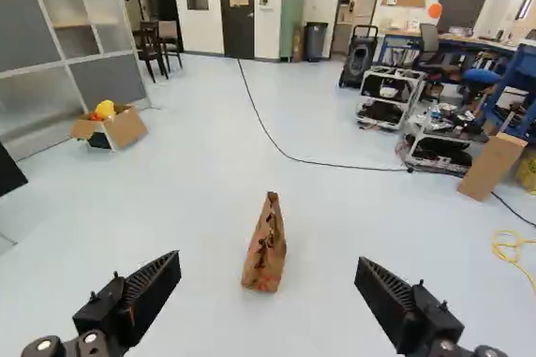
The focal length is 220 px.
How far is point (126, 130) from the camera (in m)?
2.127
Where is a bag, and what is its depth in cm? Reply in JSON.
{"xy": [265, 247], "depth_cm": 95.4}
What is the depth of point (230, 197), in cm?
162.4
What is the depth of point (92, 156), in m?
2.037
